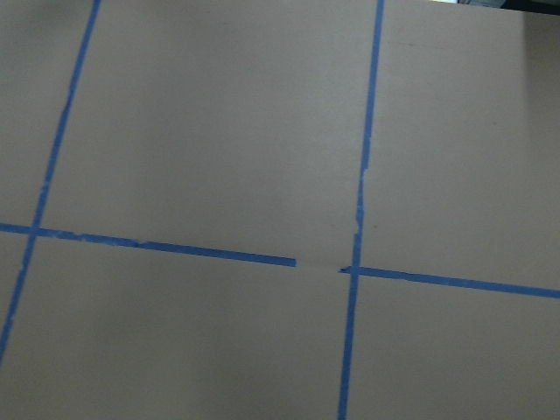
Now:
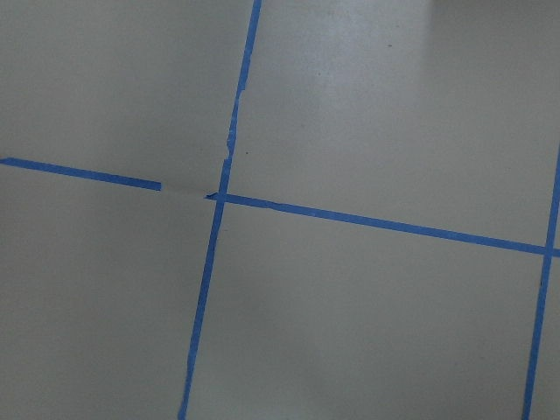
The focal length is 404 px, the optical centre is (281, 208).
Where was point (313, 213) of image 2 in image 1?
[447, 283]
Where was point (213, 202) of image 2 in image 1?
[348, 275]
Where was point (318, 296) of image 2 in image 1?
[464, 368]
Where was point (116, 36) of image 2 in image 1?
[246, 126]
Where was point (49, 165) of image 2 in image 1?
[187, 247]
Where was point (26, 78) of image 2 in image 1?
[164, 166]
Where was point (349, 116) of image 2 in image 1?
[468, 188]
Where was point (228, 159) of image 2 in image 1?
[359, 233]
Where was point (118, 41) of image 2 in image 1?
[248, 130]
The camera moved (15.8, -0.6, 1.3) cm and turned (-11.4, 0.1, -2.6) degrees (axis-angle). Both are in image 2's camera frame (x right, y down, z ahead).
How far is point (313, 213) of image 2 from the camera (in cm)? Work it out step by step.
Same point in image 1: (447, 283)
Lens distortion: small
Without the rotation = (447, 283) rotated by (11.4, -0.1, 2.6) degrees = (441, 209)
Parallax in x = 441 - 313 = 128 px
Pixels from centre = 441 - 281 = 160 px
Depth = (focal length × move right - pixels from centre × move ahead) / parallax = (404 × 15.8 - 160 × 1.3) / 128 = (6383.2 - 208) / 128 = 6175.2 / 128 = 48.2 cm
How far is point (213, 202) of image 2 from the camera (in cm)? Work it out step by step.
Same point in image 1: (348, 275)
Lens distortion: small
Without the rotation = (348, 275) rotated by (11.4, -0.1, 2.6) degrees = (345, 197)
Parallax in x = 345 - 213 = 132 px
Pixels from centre = 345 - 281 = 64 px
Depth = (focal length × move right - pixels from centre × move ahead) / parallax = (404 × 15.8 - 64 × 1.3) / 132 = (6383.2 - 83.2) / 132 = 6300 / 132 = 47.7 cm
